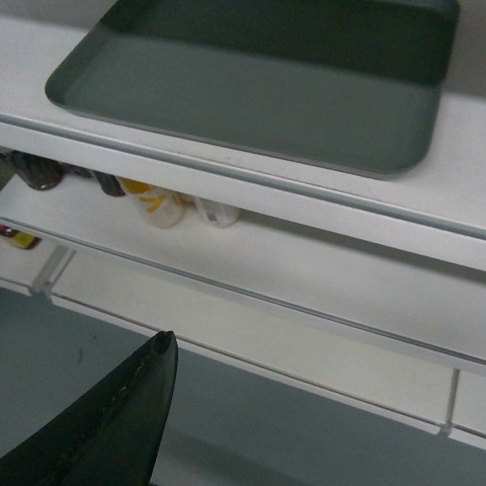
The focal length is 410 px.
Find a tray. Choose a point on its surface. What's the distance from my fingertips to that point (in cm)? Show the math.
Where the fingertips would meet: pixel (335, 344), depth ≈ 10.1 cm
Tray: pixel (264, 76), depth ≈ 37.5 cm
Ahead = object depth − fingertip depth = 37.5 − 10.1 = 27.4 cm
Right of the fingertips ≈ -4.1 cm
Down from the fingertips ≈ -18.7 cm
Distance = √(ahead² + right² + down²) = √(27.4² + (-4.1)² + (-18.7)²) = 33.4 cm
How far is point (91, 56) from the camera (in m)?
0.409
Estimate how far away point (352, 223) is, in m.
0.327
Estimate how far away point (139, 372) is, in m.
0.081
